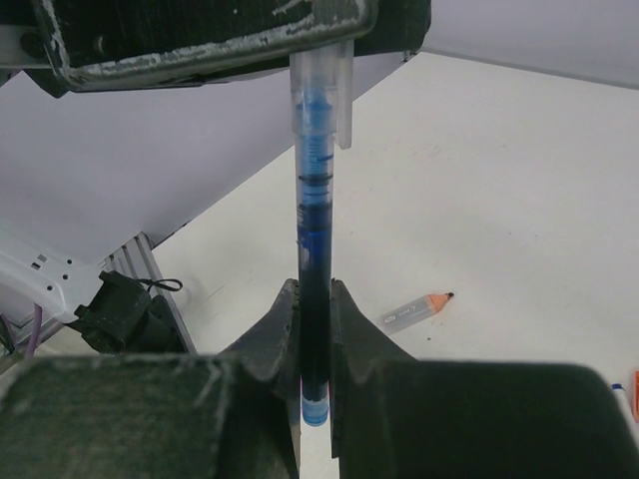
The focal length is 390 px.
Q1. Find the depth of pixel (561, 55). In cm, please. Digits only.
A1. 62.8

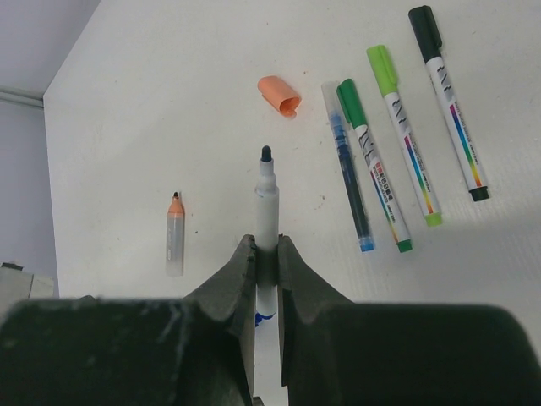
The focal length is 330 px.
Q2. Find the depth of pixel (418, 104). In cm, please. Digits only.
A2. 23.2

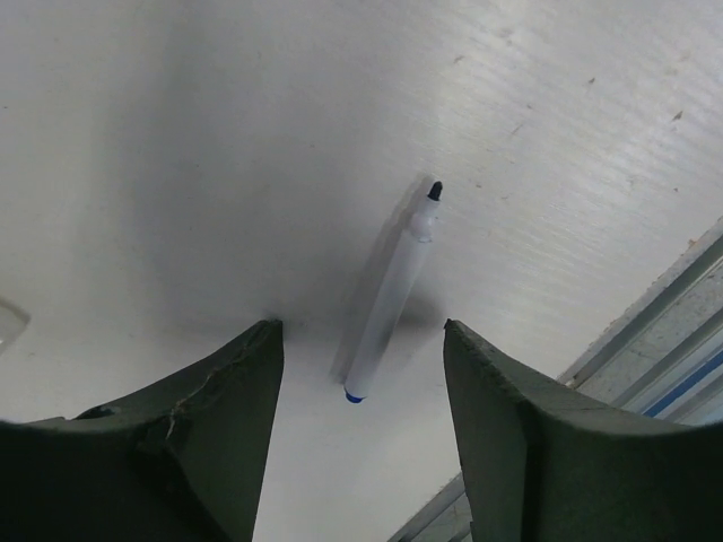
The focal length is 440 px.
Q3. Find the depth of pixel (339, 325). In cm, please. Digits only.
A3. 15.2

